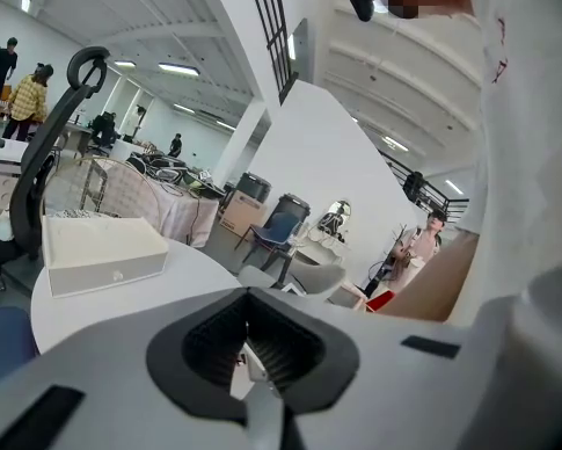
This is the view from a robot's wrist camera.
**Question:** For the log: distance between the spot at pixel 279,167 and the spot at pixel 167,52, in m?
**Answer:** 3.41

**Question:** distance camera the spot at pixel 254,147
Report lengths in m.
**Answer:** 5.38

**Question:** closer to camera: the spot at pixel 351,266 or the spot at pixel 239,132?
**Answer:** spot at pixel 239,132

